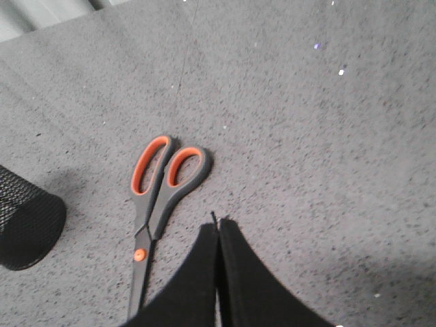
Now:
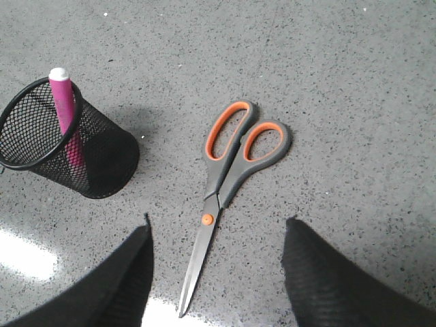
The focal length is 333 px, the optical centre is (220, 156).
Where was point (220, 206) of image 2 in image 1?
[152, 238]
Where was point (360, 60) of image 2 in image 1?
[259, 82]
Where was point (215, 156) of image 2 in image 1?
[142, 192]
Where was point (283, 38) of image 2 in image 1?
[192, 80]
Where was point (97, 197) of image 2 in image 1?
[24, 267]
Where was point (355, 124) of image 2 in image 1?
[265, 132]
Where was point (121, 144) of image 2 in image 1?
[46, 204]
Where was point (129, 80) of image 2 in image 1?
[56, 147]
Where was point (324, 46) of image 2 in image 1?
[228, 78]
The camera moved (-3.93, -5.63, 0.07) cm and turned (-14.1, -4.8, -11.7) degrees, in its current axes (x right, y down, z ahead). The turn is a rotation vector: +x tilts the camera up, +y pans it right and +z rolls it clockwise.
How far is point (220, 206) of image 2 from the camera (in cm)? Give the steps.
Match in image 1: (152, 238)
Lens distortion: small
Corrected for the turn = (152, 238) rotated by (14.1, 4.8, 11.7) degrees = (175, 142)
Parallax in y = 142 - 206 = -64 px
Pixels from centre = 142 - 156 = -14 px
Depth = (focal length × move down - pixels from centre × move ahead) / parallax = (333 × (-5.63) - (-14) × 0.07) / (-64) = (-1874.79 - (-0.98)) / (-64) = -1873.81 / (-64) = 29.3 cm
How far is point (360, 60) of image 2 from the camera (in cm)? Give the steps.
Match in image 1: (259, 82)
Lens distortion: small
Corrected for the turn = (259, 82) rotated by (14.1, 4.8, 11.7) degrees = (317, 2)
Parallax in y = 2 - 60 = -58 px
Pixels from centre = 2 - 156 = -154 px
Depth = (focal length × move down - pixels from centre × move ahead) / parallax = (333 × (-5.63) - (-154) × 0.07) / (-58) = (-1874.79 - (-10.78)) / (-58) = -1864.01 / (-58) = 32.1 cm
